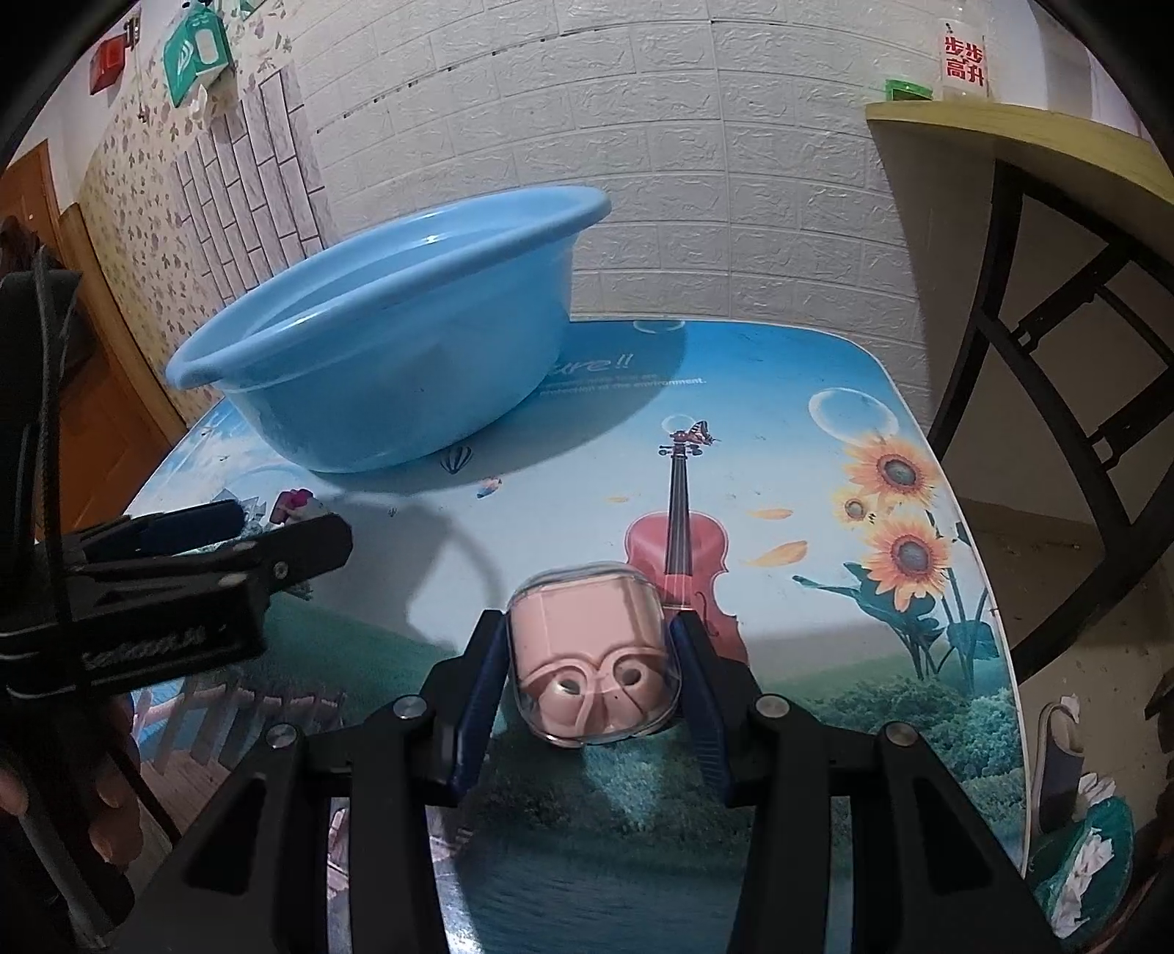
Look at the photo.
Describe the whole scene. A table with a printed design of a violin, sunflowers and greenery stands against a white brick-patterned wall, with a large blue plastic basin on it. In the foreground, black gripper jaws hold a small pink case in a clear cover, and part of another black gripper is visible on the left. A wooden-topped table with black metal legs is on the right.
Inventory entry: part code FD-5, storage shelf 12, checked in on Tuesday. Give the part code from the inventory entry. FD-5
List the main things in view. Blue basin, pink case, black grippers, printed table, wooden-topped table
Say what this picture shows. A black gripper holds a small pink case with a clear cover above a table printed with a colourful nature scene.
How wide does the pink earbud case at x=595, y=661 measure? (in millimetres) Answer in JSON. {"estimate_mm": 38}
